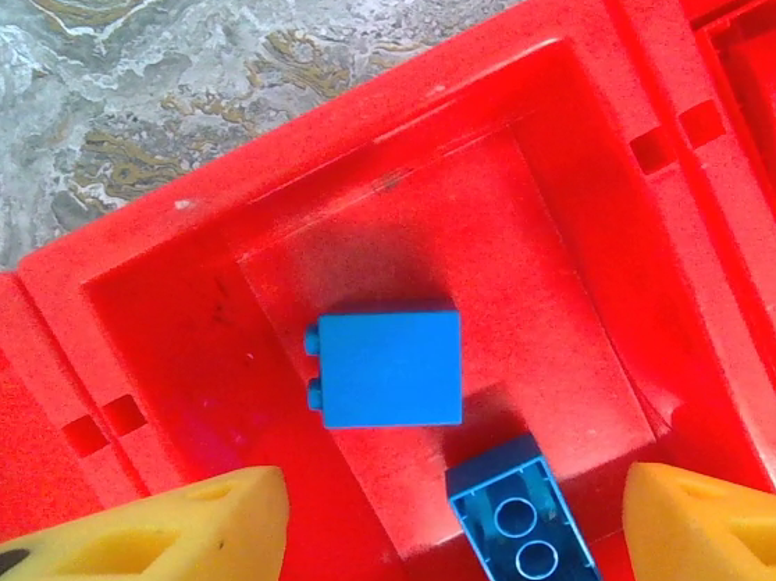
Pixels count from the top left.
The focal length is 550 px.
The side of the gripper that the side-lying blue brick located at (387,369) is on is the left.
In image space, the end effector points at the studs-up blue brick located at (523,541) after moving down.
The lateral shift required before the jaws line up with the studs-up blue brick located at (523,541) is 22 mm to the right.
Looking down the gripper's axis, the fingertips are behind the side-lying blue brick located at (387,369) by 55 mm.
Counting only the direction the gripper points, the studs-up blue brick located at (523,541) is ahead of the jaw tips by 51 mm.
